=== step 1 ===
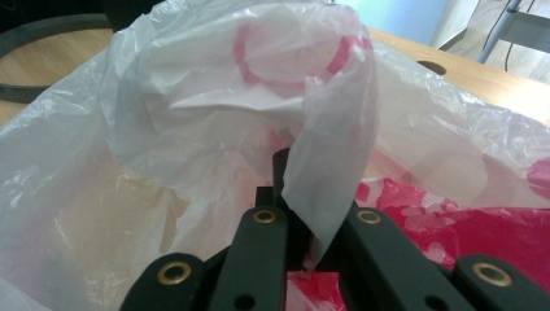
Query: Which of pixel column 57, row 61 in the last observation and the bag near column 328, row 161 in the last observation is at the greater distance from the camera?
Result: Pixel column 57, row 61 in the last observation
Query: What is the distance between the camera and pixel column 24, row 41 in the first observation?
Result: 18.0 in
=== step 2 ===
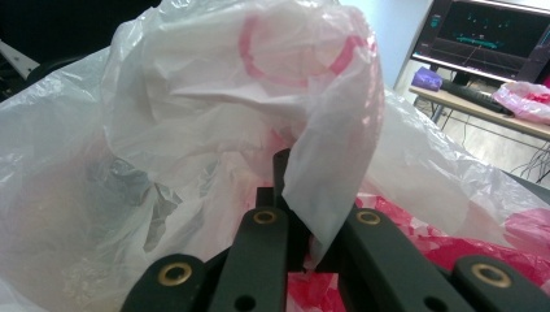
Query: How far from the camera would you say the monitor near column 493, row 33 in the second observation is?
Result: 56.8 in
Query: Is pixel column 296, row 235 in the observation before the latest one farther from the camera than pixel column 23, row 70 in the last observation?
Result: Nope
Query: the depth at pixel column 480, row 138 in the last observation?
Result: 72.5 in
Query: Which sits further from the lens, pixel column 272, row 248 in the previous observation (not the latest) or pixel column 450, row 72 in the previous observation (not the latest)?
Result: Pixel column 450, row 72 in the previous observation (not the latest)
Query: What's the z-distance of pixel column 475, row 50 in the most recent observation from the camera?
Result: 59.2 in
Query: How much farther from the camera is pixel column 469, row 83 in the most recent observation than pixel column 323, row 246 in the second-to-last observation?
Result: 60.2 in
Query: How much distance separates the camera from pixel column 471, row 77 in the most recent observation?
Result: 62.3 in
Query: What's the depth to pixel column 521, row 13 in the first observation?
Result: 55.5 in
